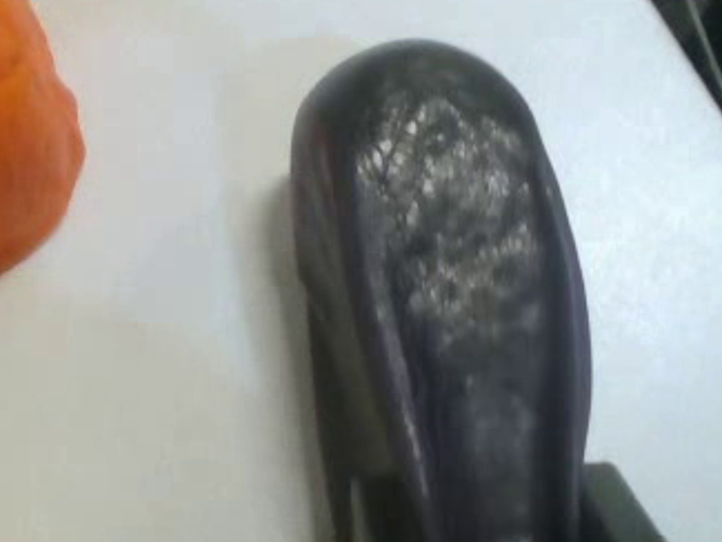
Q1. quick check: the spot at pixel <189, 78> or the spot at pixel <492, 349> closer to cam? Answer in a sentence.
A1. Looking at the spot at pixel <189, 78> and the spot at pixel <492, 349>, the camera sits closer to the spot at pixel <492, 349>.

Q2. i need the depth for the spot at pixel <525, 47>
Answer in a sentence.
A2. Seen from the camera, the spot at pixel <525, 47> lies at a depth of 269 mm.

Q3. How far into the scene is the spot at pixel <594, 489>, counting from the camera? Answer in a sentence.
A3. From where the picture was taken, the spot at pixel <594, 489> is about 176 mm away.

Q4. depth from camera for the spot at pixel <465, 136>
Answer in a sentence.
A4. The estimated depth of the spot at pixel <465, 136> from the camera is 200 mm.

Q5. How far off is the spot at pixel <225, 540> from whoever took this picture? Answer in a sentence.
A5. The spot at pixel <225, 540> appears at a camera distance of 228 mm.

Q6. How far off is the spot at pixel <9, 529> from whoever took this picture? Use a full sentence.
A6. The camera's distance to the spot at pixel <9, 529> comes out to 225 mm.

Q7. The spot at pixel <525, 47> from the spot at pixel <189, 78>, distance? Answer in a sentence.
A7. Taking depth into account, the spot at pixel <525, 47> and the spot at pixel <189, 78> are 66 mm apart.

